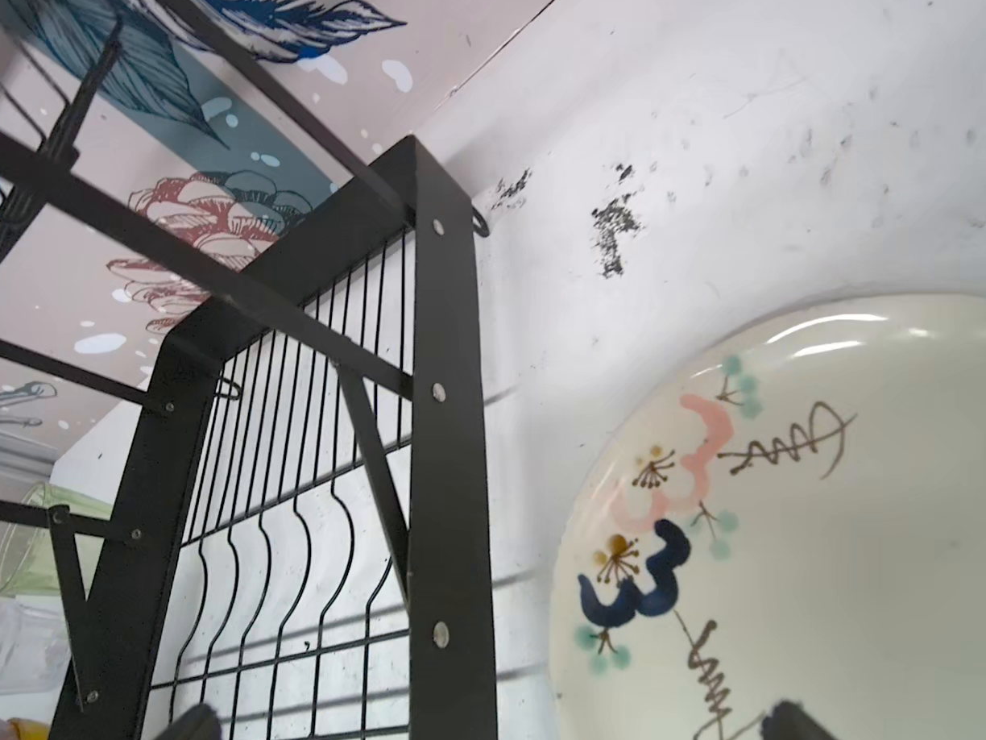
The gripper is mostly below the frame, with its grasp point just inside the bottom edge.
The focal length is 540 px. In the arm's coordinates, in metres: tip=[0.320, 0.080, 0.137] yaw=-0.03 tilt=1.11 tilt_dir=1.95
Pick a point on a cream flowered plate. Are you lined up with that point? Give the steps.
Cream flowered plate: pixel (923, 520)
Spot straight below the gripper: (709, 731)
Error right in the image ≈ 0.072 m
Error up in the image ≈ 0.051 m
Image right, in the arm's axes = (cos(yaw), sin(yaw)) = (cos(-0.03), sin(-0.03)) = (1.000, -0.030)
Image up, in the arm's axes = (-sin(yaw), cos(yaw)) = (0.030, 1.000)
Move = error right · image right + error up · image up = 0.072 · (1.000, -0.030) + 0.051 · (0.030, 1.000) = (0.074, 0.049) m
New position = tip + move = (0.320, 0.080) + (0.074, 0.049) = (0.394, 0.129) m
Distance to move = √(0.074² + 0.049²) = 0.089 m
Lined up (within 0.02 m)? 0.089 ≥ 0.02, so no
